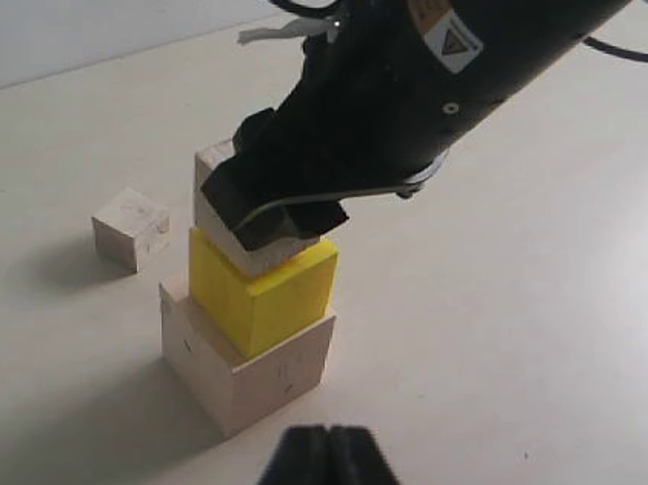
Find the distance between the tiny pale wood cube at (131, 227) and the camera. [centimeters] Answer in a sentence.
From the viewpoint of this photo, the tiny pale wood cube at (131, 227) is 54.9 cm away.
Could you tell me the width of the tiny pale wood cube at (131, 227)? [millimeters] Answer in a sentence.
In reality, the tiny pale wood cube at (131, 227) is 49 mm wide.
